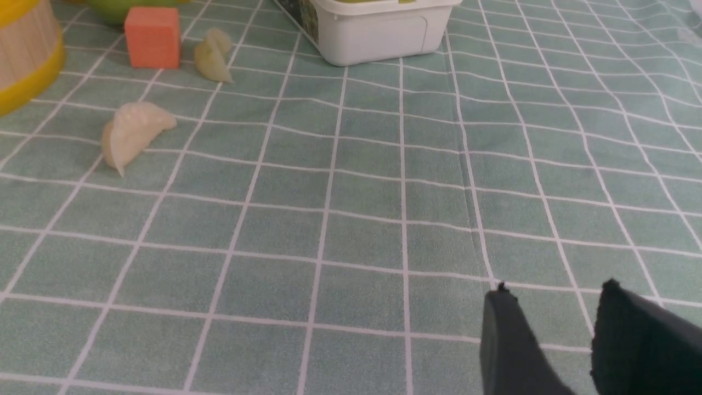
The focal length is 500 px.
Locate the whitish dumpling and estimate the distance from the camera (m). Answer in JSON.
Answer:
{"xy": [134, 131], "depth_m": 0.309}

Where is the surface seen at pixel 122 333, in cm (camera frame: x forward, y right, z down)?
(22.7, -10.8, 5.8)

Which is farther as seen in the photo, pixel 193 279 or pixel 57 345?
pixel 193 279

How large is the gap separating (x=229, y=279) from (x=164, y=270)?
3.3cm

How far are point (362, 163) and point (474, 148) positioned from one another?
0.293 ft

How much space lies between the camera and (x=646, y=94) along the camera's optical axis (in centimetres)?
46.0

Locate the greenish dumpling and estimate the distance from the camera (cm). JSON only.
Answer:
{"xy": [214, 55], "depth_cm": 38.9}

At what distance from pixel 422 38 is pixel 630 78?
209 millimetres

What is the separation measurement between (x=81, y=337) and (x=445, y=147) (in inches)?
10.00

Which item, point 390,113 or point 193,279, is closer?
point 193,279

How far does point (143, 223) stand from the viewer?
0.275 meters

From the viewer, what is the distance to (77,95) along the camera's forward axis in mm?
356

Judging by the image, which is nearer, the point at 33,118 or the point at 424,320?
the point at 424,320

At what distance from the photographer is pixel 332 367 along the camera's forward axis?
227 millimetres

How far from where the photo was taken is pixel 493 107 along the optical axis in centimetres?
41.2

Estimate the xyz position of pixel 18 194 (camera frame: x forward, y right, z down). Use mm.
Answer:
(281, -192, -7)

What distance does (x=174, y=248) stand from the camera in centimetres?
26.6

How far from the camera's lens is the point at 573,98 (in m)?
0.438

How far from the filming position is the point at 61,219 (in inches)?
10.65
